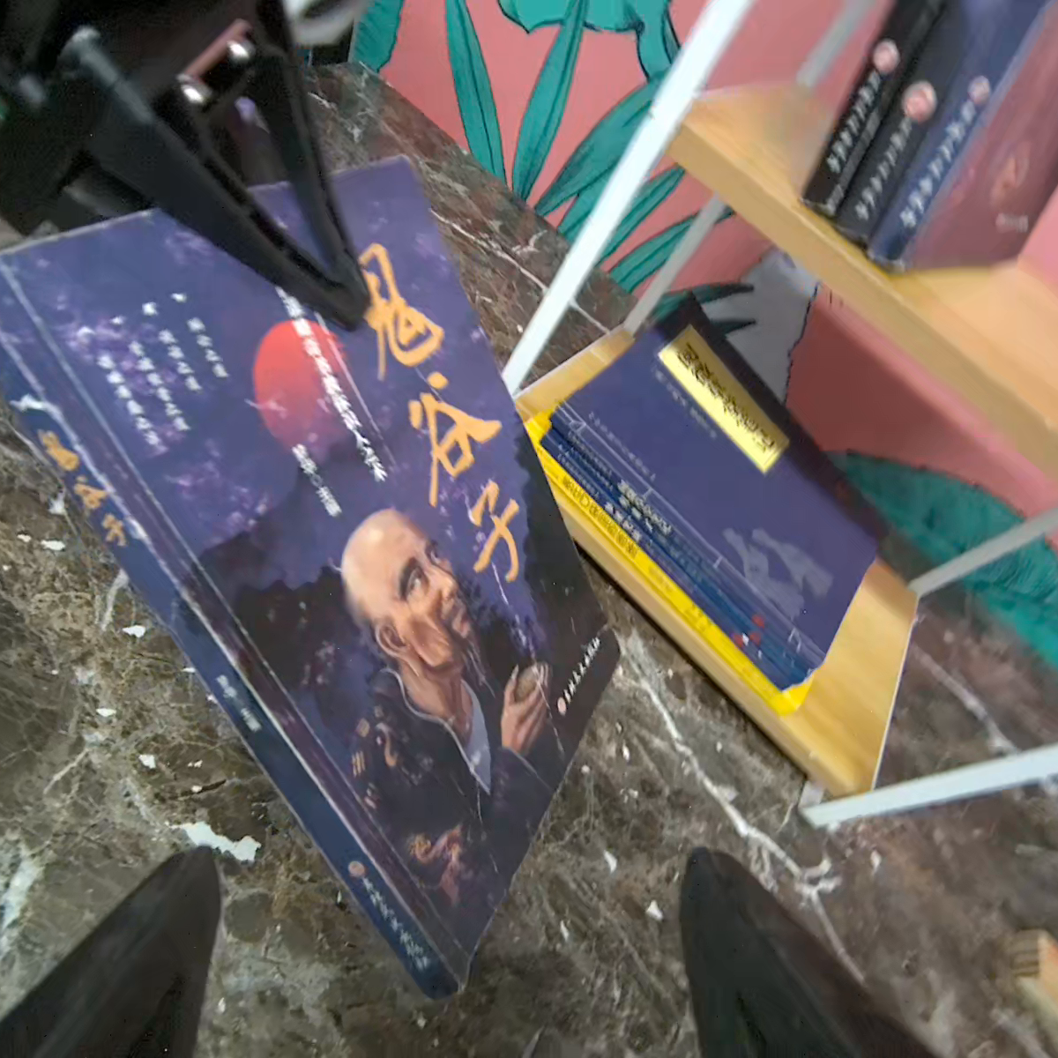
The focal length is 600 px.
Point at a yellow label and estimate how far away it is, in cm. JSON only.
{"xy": [690, 361], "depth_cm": 36.9}
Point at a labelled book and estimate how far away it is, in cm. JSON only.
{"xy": [1025, 100], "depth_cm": 20.2}
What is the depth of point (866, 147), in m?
0.207
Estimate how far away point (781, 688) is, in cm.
31.4
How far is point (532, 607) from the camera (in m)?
0.232
